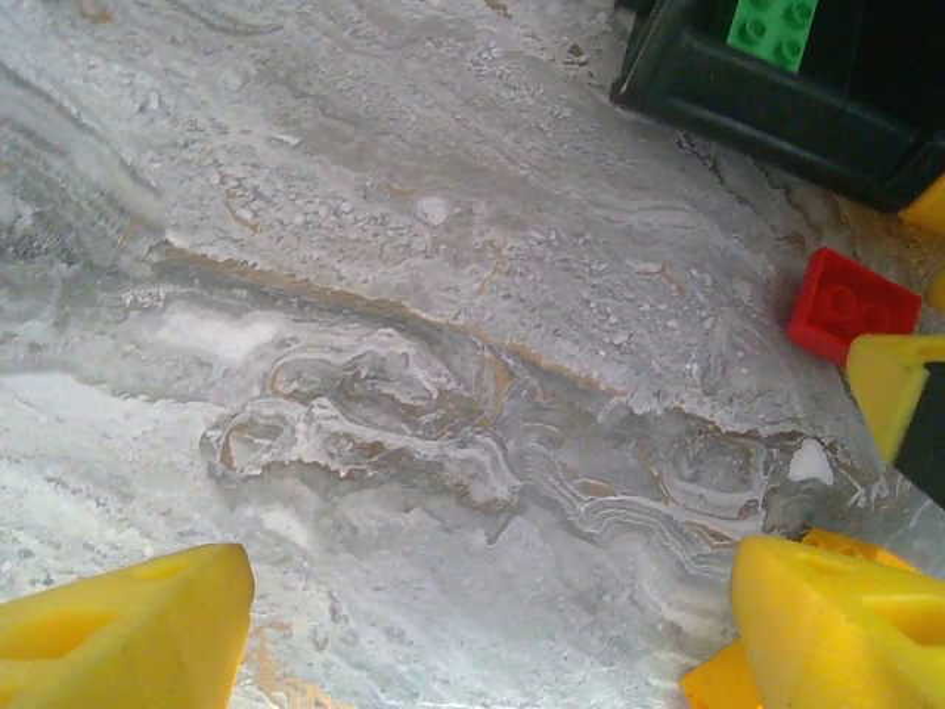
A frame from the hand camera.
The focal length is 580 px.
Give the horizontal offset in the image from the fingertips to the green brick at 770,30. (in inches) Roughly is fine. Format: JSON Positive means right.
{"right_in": 4}
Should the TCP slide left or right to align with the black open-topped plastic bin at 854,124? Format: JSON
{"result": "right"}
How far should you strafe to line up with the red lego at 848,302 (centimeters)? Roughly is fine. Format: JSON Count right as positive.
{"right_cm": 13}
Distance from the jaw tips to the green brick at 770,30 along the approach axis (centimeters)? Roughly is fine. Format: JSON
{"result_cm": 18}
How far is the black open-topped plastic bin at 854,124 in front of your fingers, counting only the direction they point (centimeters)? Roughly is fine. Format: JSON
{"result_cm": 15}
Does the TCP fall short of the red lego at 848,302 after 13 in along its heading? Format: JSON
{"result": false}
